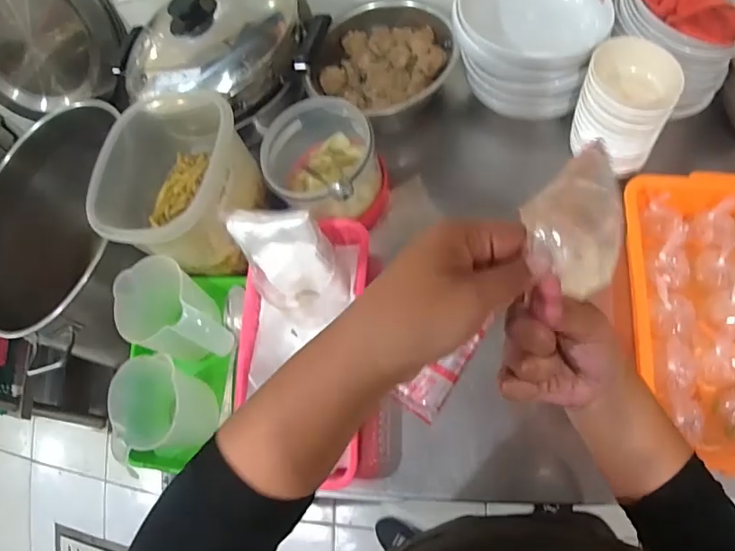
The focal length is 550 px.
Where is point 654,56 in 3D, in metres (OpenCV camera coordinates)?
(0.271, -0.228, 0.467)

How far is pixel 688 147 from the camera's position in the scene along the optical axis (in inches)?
24.88

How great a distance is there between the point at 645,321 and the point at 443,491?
272 mm

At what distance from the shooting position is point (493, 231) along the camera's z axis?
26.8cm

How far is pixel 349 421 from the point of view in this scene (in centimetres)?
25.2

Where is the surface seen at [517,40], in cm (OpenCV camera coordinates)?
(16.0, -27.9, 59.0)

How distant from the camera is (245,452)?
256 millimetres

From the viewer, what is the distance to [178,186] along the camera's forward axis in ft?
2.150

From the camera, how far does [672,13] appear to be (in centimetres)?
45.2

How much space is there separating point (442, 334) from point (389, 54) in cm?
54.7

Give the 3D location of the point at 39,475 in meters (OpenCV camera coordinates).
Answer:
(-1.337, 0.702, 1.773)

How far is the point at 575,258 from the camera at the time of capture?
27.4cm

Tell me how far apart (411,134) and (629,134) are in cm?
28.5

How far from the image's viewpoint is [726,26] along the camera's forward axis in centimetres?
43.3

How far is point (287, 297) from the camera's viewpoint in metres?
0.619
